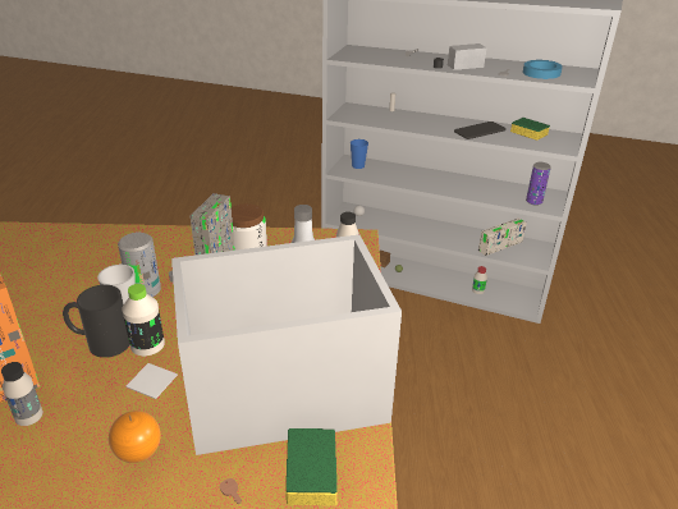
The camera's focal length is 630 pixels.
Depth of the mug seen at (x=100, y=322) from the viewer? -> Approximately 103.4 cm
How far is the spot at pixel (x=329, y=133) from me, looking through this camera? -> Approximately 224.6 cm
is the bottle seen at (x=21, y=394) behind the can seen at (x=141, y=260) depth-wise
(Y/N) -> N
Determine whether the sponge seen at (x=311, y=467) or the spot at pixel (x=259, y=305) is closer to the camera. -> The sponge seen at (x=311, y=467)
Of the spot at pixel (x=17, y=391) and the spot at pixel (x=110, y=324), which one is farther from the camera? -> The spot at pixel (x=110, y=324)
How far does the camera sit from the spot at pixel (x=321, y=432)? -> Approximately 91.6 cm
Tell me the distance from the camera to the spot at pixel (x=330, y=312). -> Approximately 107.7 cm
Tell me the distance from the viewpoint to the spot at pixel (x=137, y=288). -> Approximately 104.1 cm
